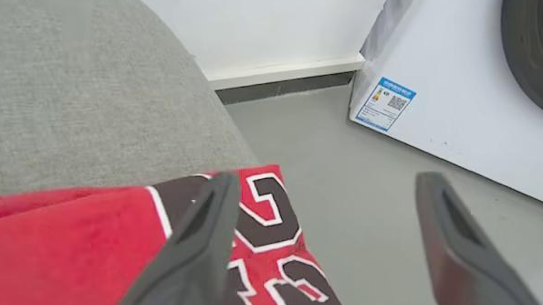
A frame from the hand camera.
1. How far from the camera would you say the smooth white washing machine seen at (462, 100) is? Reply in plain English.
About 72.6 cm.
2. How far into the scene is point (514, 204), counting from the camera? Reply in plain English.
Maybe 87.8 cm.
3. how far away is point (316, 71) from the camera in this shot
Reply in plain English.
It's about 80.8 cm away.
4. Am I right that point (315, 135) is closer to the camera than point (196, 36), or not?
no
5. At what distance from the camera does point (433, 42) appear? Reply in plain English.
I'd say 65.2 cm.
